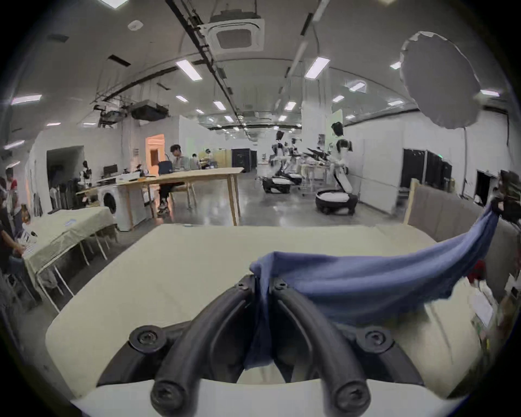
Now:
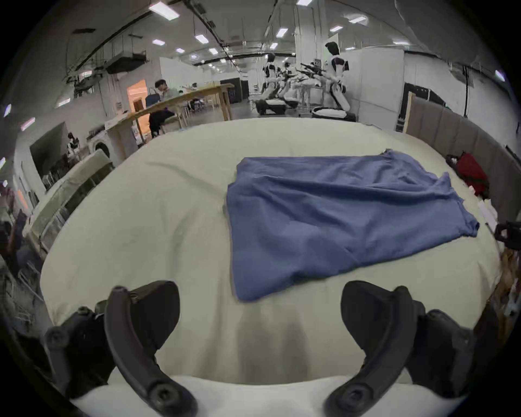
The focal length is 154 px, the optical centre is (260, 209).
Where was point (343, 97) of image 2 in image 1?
[346, 179]
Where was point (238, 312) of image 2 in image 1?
out of view
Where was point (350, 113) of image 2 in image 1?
[352, 195]
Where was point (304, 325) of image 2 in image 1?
out of view
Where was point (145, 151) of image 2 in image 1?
[150, 246]
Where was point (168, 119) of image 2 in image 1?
[177, 187]
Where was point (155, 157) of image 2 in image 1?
[161, 271]
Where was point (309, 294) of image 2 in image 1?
out of view
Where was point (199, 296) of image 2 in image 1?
out of view
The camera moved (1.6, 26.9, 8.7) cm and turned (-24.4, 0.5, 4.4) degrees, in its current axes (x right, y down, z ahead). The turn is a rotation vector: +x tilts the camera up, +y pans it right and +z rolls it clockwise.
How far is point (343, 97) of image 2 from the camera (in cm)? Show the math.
Match in image 1: (346, 179)
Lens distortion: too large to triangulate
Depth ≈ 177.8 cm
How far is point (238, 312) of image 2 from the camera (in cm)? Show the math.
Match in image 1: out of view, so can't triangulate
Depth ≈ 13.8 cm
